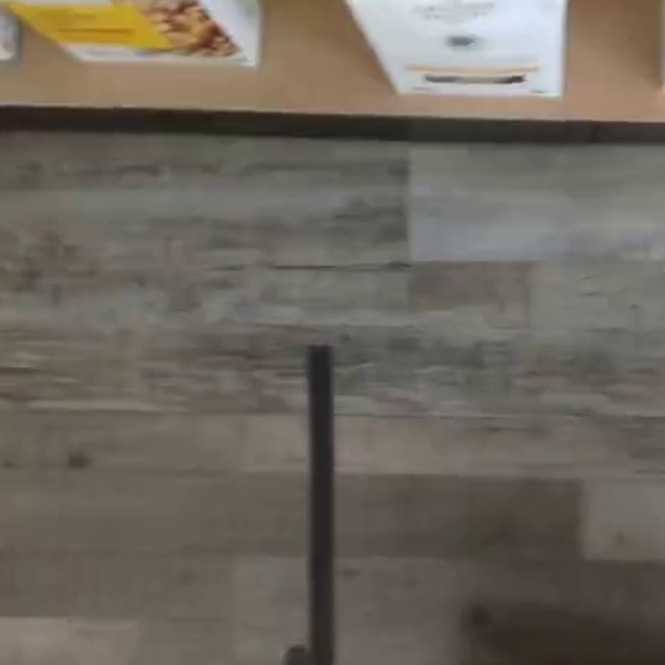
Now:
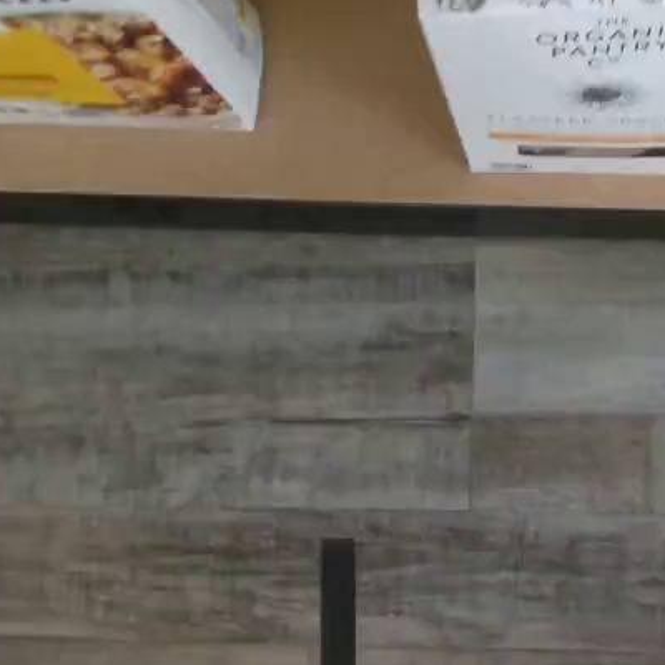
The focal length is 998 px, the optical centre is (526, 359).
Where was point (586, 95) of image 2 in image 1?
[453, 42]
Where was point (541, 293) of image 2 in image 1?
[455, 179]
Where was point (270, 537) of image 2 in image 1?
[273, 345]
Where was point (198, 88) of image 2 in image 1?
[221, 38]
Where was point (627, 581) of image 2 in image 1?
[514, 372]
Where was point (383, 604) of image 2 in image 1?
[350, 388]
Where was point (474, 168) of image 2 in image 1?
[401, 91]
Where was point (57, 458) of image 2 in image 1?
[129, 292]
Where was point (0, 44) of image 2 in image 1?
[104, 10]
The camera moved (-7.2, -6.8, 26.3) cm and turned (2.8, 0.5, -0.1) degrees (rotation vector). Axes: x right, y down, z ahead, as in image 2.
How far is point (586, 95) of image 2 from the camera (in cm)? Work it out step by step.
Same point in image 1: (453, 42)
Lens distortion: small
Corrected for the turn = (453, 42) rotated by (-2.8, -0.5, 0.1) degrees = (446, 95)
Shift in x = 446 − 586 = -140 px
Pixels from centre = 446 − 526 = -80 px
Depth = (focal length × move right − pixels from centre × move ahead) ÷ shift = (998 × (-7.2) − (-80) × 26.3) ÷ (-140) = (-7185.6 − (-2104)) ÷ (-140) = -5081.6 ÷ (-140) = 36.3 cm
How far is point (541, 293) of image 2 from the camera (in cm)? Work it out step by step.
Same point in image 1: (455, 179)
Lens distortion: small
Corrected for the turn = (455, 179) rotated by (-2.8, -0.5, 0.1) degrees = (447, 229)
Shift in x = 447 − 541 = -94 px
Pixels from centre = 447 − 526 = -79 px
Depth = (focal length × move right − pixels from centre × move ahead) ÷ shift = (998 × (-7.2) − (-79) × 26.3) ÷ (-94) = (-7185.6 − (-2077.7)) ÷ (-94) = -5107.9 ÷ (-94) = 54.3 cm
